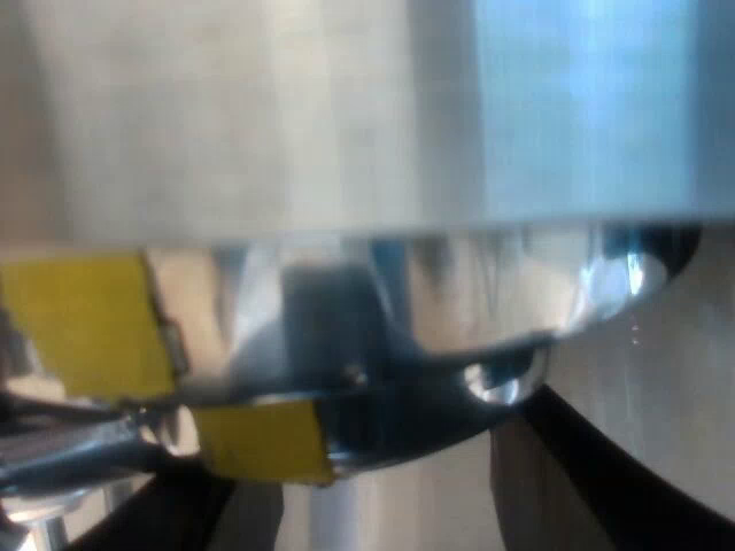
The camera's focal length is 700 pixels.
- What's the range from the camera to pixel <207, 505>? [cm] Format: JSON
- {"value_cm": 8.6}
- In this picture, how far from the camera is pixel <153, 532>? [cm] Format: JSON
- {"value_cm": 7.8}
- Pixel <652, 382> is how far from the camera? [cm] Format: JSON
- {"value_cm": 16.7}
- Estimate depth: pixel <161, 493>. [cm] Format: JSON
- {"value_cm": 8.5}
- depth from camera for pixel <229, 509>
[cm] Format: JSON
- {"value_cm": 9.1}
